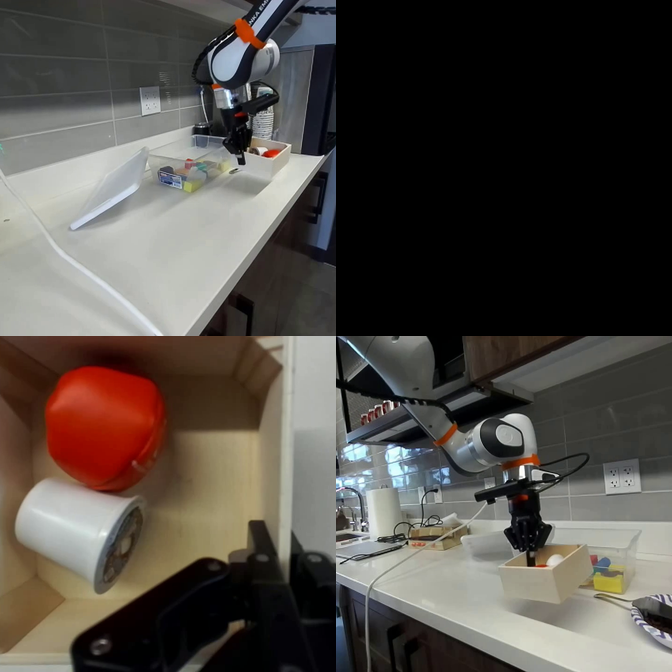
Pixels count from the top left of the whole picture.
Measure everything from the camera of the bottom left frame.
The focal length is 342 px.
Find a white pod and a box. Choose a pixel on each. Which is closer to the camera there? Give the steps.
White pod: pixel (67, 522), depth ≈ 15.5 cm
Box: pixel (221, 485), depth ≈ 19.0 cm
Comparison: 15.5 < 19.0
Answer: white pod
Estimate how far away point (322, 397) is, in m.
0.232
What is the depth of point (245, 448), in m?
0.187
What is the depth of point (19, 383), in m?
0.169
